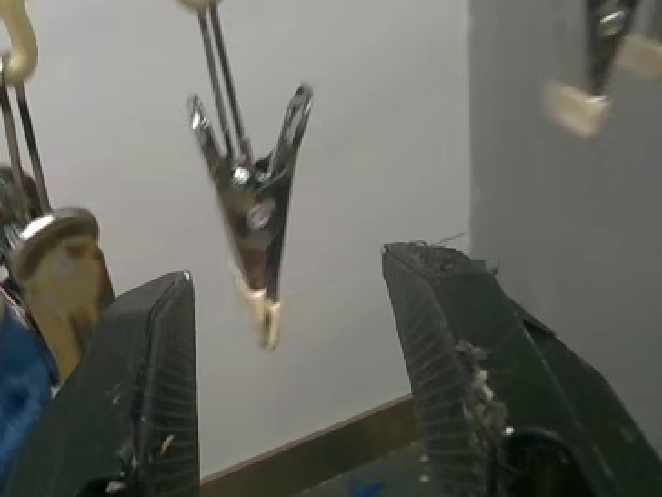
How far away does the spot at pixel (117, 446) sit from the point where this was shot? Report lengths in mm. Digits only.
66
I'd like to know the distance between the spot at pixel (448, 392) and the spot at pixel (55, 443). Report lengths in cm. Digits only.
4.1
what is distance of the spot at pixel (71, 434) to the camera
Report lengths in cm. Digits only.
6.8
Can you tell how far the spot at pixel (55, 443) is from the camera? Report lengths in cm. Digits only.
6.7
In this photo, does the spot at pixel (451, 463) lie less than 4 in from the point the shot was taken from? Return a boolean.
True
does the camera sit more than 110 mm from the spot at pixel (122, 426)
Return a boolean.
False
